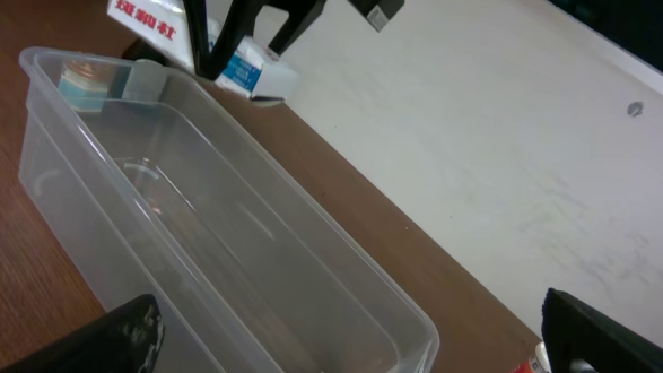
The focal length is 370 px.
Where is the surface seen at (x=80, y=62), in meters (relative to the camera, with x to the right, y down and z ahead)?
(-0.182, -0.090, 0.266)

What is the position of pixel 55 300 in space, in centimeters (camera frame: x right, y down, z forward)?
(-17.3, 7.1, 23.3)

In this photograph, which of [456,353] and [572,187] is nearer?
[456,353]

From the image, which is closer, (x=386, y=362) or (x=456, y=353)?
(x=386, y=362)

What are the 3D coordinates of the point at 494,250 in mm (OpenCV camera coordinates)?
(268, 105, 596)

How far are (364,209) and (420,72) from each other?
0.816 ft

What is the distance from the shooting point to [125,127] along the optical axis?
33.1 cm

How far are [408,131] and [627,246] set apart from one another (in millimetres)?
364

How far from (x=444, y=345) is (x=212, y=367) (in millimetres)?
318

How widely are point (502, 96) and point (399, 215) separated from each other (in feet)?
0.827

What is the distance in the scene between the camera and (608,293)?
53.3 cm

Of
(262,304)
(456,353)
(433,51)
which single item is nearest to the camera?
(262,304)

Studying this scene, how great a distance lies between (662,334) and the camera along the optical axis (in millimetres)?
514

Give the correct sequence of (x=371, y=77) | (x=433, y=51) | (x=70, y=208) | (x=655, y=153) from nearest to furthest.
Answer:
(x=70, y=208), (x=655, y=153), (x=433, y=51), (x=371, y=77)

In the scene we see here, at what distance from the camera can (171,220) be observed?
335 millimetres

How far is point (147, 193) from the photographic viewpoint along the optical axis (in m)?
0.349

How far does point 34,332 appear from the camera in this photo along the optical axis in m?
0.215

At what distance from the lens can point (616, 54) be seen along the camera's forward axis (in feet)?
1.582

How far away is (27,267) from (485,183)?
0.568m

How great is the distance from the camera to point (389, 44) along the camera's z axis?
2.053 feet

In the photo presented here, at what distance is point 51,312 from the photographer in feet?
0.747

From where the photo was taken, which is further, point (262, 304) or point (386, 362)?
point (262, 304)

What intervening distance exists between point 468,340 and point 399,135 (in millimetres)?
343
